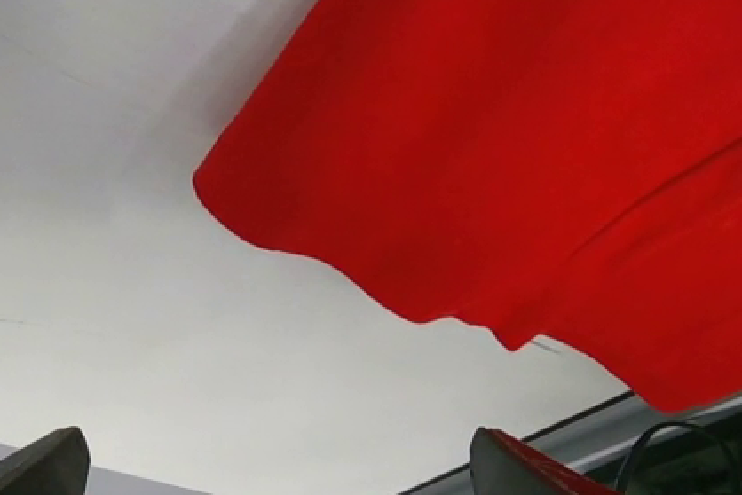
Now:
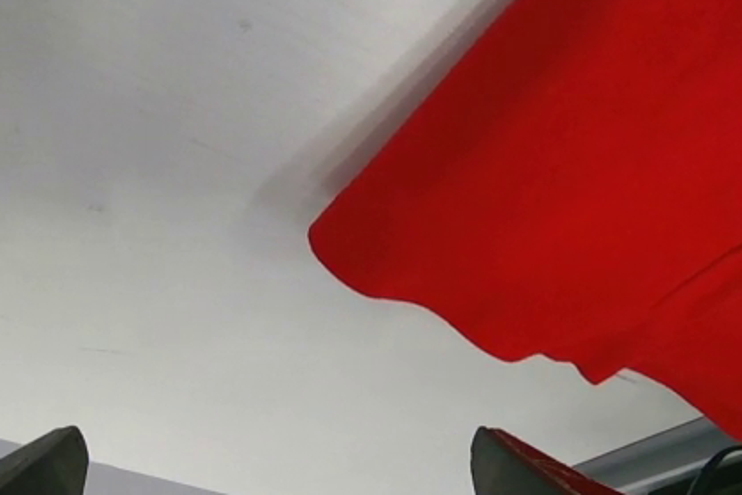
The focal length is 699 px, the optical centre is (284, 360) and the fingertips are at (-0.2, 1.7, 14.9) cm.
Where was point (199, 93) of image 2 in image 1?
[64, 16]
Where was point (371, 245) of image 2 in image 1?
[261, 191]
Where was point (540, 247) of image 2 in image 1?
[438, 194]
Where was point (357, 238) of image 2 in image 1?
[245, 183]
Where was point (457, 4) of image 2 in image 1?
out of view
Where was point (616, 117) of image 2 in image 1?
[500, 43]
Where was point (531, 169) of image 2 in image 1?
[419, 103]
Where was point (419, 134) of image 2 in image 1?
[297, 62]
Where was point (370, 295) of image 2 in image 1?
[263, 246]
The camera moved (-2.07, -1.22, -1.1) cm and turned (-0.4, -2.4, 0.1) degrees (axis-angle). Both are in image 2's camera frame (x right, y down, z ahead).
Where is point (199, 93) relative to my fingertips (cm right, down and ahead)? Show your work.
Match in image 1: (64, 16)
Lens distortion: small
Without the rotation = (64, 16) rotated by (0.4, 2.4, -0.1) degrees = (94, 15)
Disparity in x = 94 − 199 = -105 px
Pixels from centre = 94 − 284 = -190 px
Depth = (focal length × move right − pixels from centre × move ahead) / disparity = (699 × (-2.07) − (-190) × (-1.1)) / (-105) = (-1446.93 − 209) / (-105) = -1655.93 / (-105) = 15.8 cm
Right of the camera = (x − centre x) × depth / focal length = (199 − 284) × 15.8 / 699 = -1.9 cm
Down from the camera = (y − centre y) × depth / focal length = (93 − 360) × 15.8 / 699 = -6.0 cm
From the fingertips = (right, down, depth) − fingertips = (-1.9, -6.0, 15.8) − (-0.2, 1.7, 14.9) = (-1.7, -7.7, 0.9) cm
Between the fingers? no
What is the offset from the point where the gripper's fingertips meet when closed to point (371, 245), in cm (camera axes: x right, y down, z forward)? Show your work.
Match in image 1: (261, 191)
Lens distortion: small
Without the rotation = (261, 191) rotated by (0.4, 2.4, -0.1) degrees = (290, 186)
Disparity in x = 290 − 371 = -81 px
Pixels from centre = 290 − 284 = 6 px
Depth = (focal length × move right − pixels from centre × move ahead) / disparity = (699 × (-2.07) − 6 × (-1.1)) / (-81) = (-1446.93 − (-6.6)) / (-81) = -1440.33 / (-81) = 17.8 cm
Right of the camera = (x − centre x) × depth / focal length = (371 − 284) × 17.8 / 699 = 2.2 cm
Down from the camera = (y − centre y) × depth / focal length = (245 − 360) × 17.8 / 699 = -2.9 cm
From the fingertips = (right, down, depth) − fingertips = (2.2, -2.9, 17.8) − (-0.2, 1.7, 14.9) = (2.4, -4.6, 2.9) cm
Between the fingers? no
